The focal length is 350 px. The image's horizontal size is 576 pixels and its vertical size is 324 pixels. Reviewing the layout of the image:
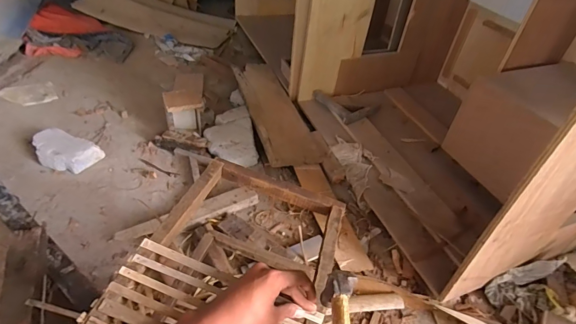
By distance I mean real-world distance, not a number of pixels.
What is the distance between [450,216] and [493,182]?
0.180m

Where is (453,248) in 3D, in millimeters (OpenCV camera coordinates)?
(445, 235, 937)

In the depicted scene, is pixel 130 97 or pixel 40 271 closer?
pixel 40 271

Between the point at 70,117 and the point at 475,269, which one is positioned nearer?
the point at 475,269

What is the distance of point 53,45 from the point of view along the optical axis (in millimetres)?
1719

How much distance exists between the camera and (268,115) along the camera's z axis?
132.9 centimetres

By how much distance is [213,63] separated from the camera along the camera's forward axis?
171.6cm

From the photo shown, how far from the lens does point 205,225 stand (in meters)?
0.979

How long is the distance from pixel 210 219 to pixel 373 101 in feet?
2.923

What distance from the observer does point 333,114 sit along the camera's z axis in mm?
1359

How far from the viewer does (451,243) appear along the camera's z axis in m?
0.952

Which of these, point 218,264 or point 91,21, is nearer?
point 218,264

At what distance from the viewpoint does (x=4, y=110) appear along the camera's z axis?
1.365 m

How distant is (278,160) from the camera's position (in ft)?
3.669

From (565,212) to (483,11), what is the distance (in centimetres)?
97.3

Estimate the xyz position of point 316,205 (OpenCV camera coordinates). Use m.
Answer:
(0.051, 0.079, 0.633)

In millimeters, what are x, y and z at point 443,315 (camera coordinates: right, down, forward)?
(380, 378, 852)

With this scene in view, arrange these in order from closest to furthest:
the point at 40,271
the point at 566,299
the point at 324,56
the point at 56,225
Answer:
the point at 40,271
the point at 566,299
the point at 56,225
the point at 324,56

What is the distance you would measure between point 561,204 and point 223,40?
1.728 m

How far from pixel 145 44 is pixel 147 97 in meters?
0.535

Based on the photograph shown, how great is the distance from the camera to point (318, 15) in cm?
122.4

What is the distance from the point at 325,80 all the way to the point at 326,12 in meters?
0.274

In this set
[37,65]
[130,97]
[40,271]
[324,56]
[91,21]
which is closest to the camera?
[40,271]
